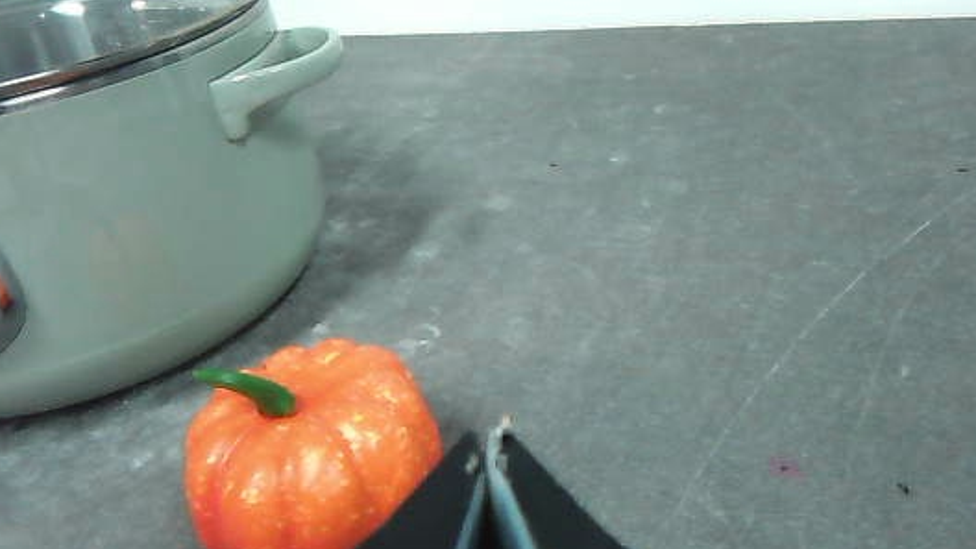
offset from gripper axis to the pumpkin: left: 5.2 cm, down: 6.1 cm
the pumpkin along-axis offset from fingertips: 9.7 cm
